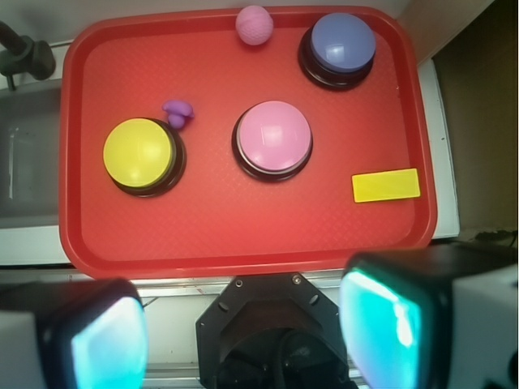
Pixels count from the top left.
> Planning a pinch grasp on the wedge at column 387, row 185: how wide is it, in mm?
31 millimeters
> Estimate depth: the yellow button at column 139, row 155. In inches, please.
10.3 inches
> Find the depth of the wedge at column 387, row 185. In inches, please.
11.2 inches
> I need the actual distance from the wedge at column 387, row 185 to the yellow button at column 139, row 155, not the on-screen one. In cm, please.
25.9 centimeters
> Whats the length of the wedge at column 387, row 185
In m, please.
0.067 meters
